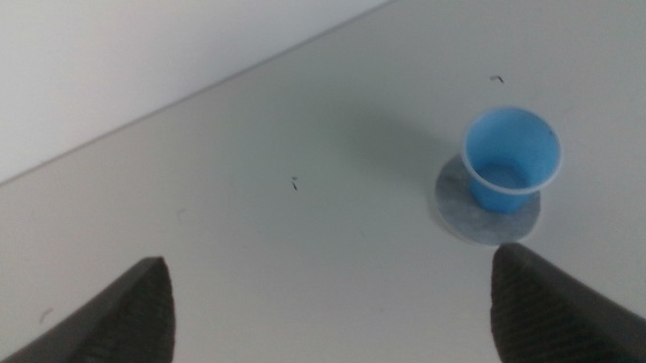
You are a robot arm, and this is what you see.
Q1. Would the gripper have to move left or right to meet the cup located at <512, 155>?
A1. Right

Q2. Along the viewing direction, how far away is the cup located at <512, 155> (centimetres)?
A2. 45.8 centimetres

